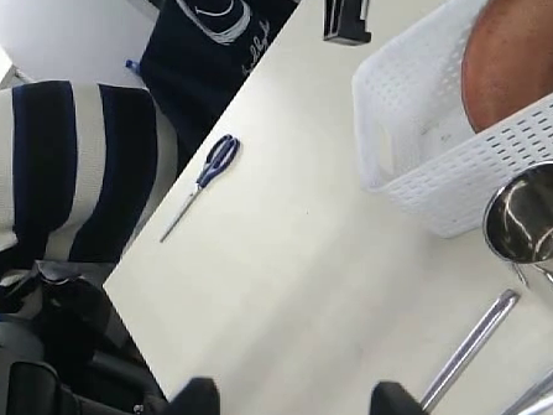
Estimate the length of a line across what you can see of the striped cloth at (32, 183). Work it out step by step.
True size ≈ 35.0 cm
Endpoints: (14, 90), (47, 258)
Size in the image = √((47 - 14)² + (258 - 90)²) = 171 px
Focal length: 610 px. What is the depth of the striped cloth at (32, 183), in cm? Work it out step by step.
Depth = focal length · true size / size in the image = 610 · 35.0 / 171 = 124.9 cm
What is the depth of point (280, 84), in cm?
80.1
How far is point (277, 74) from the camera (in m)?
0.820
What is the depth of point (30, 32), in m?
2.803
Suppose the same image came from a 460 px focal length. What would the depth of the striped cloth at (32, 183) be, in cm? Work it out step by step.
Depth = focal length · true size / size in the image = 460 · 35.0 / 171 = 94.2 cm
